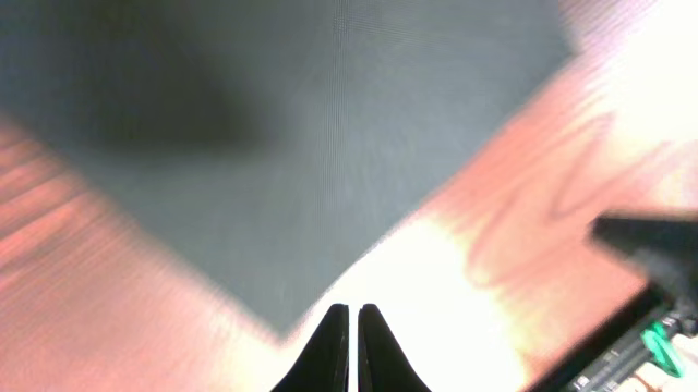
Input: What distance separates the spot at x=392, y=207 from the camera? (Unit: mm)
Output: 267 mm
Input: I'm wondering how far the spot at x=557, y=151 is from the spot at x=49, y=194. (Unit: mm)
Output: 363 mm
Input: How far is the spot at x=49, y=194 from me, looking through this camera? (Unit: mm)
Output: 205 mm
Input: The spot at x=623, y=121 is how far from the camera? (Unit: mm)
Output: 305 mm
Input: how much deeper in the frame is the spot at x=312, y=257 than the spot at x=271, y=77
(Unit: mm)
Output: 40 mm
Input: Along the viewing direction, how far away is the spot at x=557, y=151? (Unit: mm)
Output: 295 mm
